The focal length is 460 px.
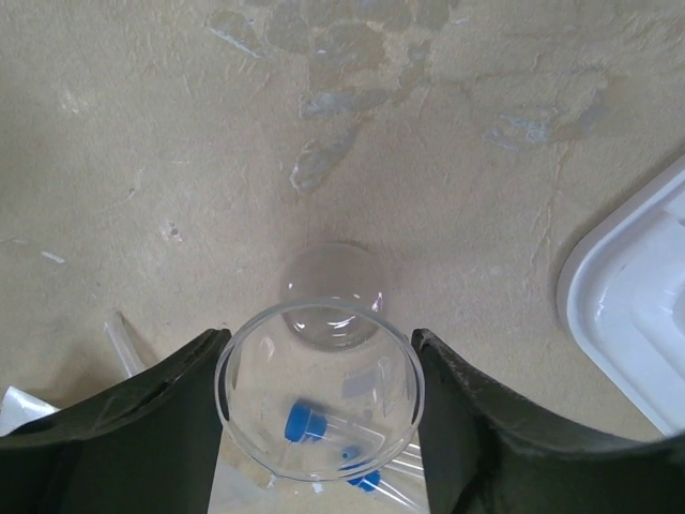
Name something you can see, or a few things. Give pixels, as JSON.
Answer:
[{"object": "clear glass flask", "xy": [319, 402]}]

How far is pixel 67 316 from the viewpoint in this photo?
0.20 m

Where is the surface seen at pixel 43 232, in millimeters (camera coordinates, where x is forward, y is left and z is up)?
(187, 122, 10)

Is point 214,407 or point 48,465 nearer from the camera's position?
point 48,465

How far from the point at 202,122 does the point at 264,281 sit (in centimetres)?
6.6

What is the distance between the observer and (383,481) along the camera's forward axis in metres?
0.22

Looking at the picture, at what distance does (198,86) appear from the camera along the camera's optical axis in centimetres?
16.9

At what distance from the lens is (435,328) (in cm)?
19.4

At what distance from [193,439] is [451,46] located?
0.15 meters

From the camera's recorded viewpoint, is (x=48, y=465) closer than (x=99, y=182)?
Yes

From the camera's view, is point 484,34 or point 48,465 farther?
point 484,34

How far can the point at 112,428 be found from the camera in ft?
0.23

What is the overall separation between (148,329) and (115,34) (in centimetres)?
11.6

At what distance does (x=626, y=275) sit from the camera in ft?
0.56

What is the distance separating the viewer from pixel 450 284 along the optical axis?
188 mm

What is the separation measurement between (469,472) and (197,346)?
2.96 inches

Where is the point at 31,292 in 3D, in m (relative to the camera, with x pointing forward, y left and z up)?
(0.195, 0.132, -0.015)

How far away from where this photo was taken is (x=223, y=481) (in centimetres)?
22.0
